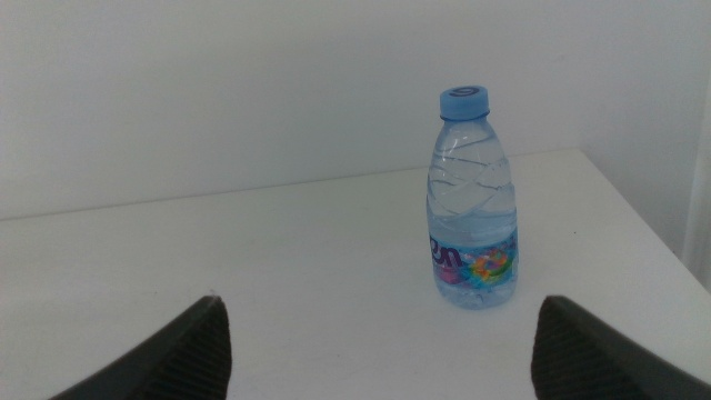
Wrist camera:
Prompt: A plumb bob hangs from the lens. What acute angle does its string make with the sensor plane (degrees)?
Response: 27

